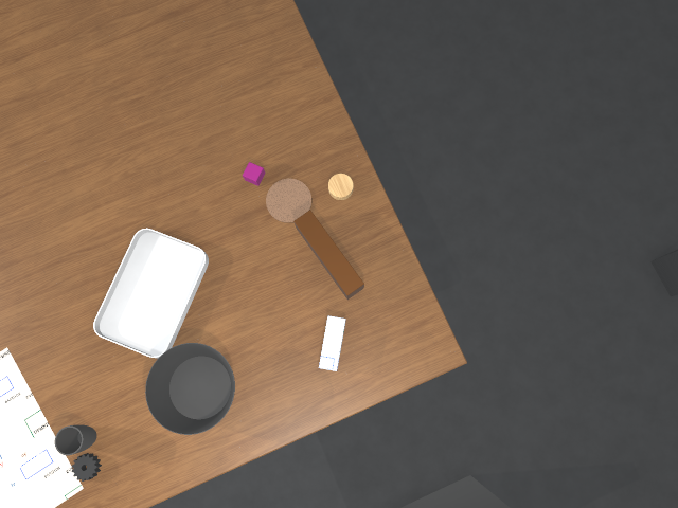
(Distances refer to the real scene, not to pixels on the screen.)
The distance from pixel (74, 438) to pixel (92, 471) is 2.7 inches.
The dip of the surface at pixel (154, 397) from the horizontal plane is 76°.
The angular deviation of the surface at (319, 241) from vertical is 90°.
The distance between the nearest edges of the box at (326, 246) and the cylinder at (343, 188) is 2.2 inches.
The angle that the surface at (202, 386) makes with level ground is 0°.
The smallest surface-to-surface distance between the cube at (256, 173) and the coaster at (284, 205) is 0.9 inches.
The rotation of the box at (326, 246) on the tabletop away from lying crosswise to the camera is 55°.
